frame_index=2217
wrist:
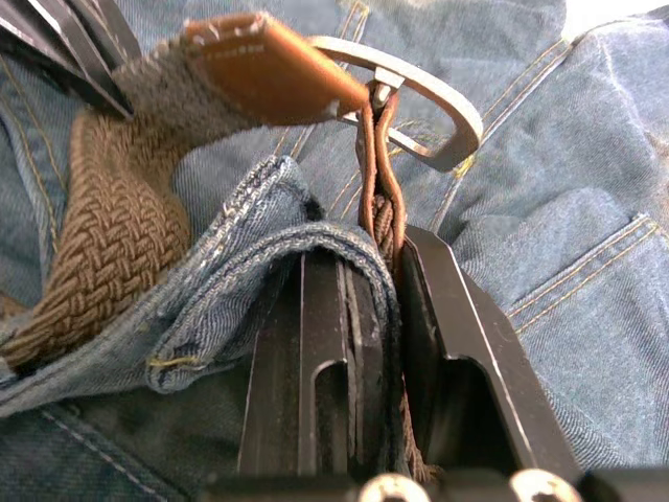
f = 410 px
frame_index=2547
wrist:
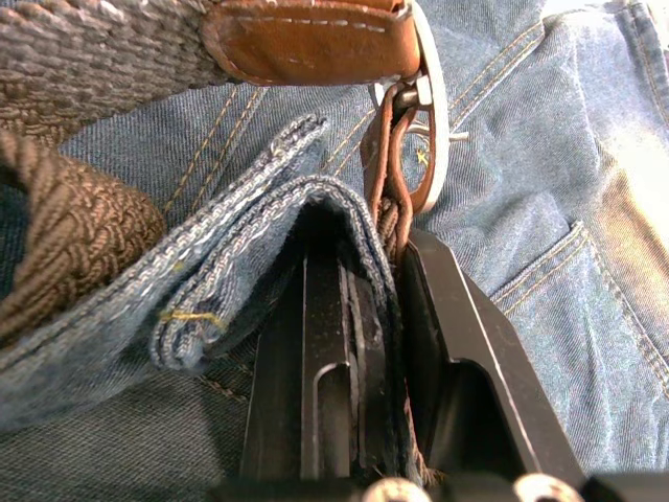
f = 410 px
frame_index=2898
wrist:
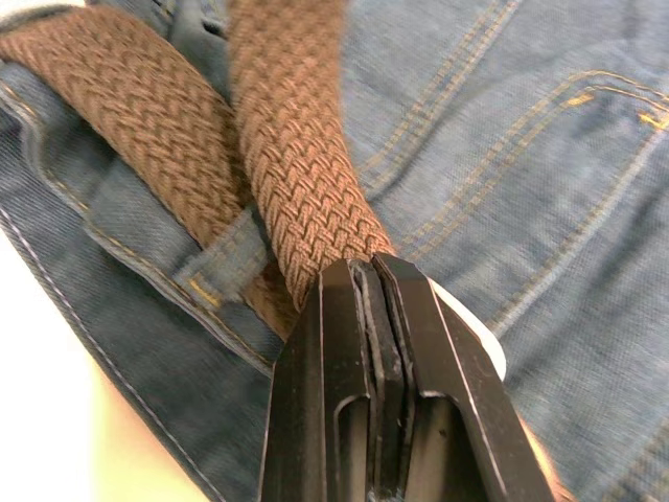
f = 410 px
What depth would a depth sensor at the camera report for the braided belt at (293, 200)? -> ~0.094 m
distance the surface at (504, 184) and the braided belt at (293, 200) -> ~0.088 m
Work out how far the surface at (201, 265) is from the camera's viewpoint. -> ~0.099 m
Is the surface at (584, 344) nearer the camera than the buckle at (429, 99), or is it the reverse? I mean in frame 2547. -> the buckle at (429, 99)
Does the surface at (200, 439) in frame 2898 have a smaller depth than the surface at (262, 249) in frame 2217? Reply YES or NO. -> NO
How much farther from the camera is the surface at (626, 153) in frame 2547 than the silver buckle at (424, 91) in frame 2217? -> 0.205 m
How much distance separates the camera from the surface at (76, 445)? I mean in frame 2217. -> ~0.106 m
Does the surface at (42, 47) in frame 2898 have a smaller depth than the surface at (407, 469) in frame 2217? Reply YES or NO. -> NO
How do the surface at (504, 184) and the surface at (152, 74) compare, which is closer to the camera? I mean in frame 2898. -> the surface at (152, 74)
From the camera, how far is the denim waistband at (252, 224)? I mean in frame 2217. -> ~0.072 m
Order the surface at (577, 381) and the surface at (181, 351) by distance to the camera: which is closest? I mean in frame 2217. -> the surface at (181, 351)
